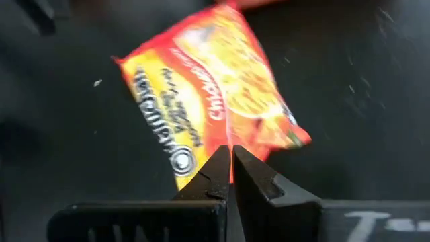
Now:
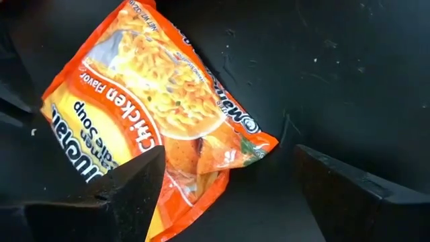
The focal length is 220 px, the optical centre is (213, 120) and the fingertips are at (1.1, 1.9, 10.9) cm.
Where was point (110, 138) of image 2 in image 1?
[188, 102]
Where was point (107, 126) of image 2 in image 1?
[188, 92]
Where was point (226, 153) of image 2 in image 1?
[276, 134]
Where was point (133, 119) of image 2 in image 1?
[210, 93]
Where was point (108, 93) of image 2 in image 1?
[193, 68]
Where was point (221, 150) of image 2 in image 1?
[273, 131]
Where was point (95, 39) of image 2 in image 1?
[187, 25]
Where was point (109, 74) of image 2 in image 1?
[196, 55]
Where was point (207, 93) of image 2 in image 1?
[271, 88]
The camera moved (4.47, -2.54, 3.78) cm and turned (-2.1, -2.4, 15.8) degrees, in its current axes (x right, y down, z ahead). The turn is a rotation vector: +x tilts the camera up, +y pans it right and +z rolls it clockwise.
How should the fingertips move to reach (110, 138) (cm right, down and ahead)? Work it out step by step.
Match in image 1: (188, 102)
Lens distortion: small
Without the rotation = (188, 102) rotated by (2.1, 2.4, -15.8) degrees = (192, 100)
Shift in x = 192 - 110 = 82 px
Pixels from centre = 192 - 213 = -21 px
Depth = (focal length * move right - pixels from centre * move ahead) / shift = (220 * 4.47 - (-21) * 3.78) / 82 = (983.4 - (-79.38)) / 82 = 1062.78 / 82 = 13.0 cm
Right of the camera = (x - centre x) * depth / focal length = (110 - 213) * 13.0 / 220 = -6.1 cm
Down from the camera = (y - centre y) * depth / focal length = (138 - 120) * 13.0 / 220 = 1.1 cm
From the fingertips = (right, down, depth) - fingertips = (-6.1, 1.1, 13.0) - (1.1, 1.9, 10.9) = (-7.2, -0.8, 2.1) cm
Is that point where the fingertips would close? no
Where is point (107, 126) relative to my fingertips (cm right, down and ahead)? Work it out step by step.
Match in image 1: (188, 92)
Lens distortion: small
Without the rotation = (188, 92) rotated by (2.1, 2.4, -15.8) degrees = (189, 91)
Shift in x = 189 - 107 = 82 px
Pixels from centre = 189 - 213 = -24 px
Depth = (focal length * move right - pixels from centre * move ahead) / shift = (220 * 4.47 - (-24) * 3.78) / 82 = (983.4 - (-90.72)) / 82 = 1074.12 / 82 = 13.1 cm
Right of the camera = (x - centre x) * depth / focal length = (107 - 213) * 13.1 / 220 = -6.3 cm
Down from the camera = (y - centre y) * depth / focal length = (126 - 120) * 13.1 / 220 = 0.4 cm
From the fingertips = (right, down, depth) - fingertips = (-6.3, 0.4, 13.1) - (1.1, 1.9, 10.9) = (-7.4, -1.5, 2.2) cm
Is that point where the fingertips would close? no
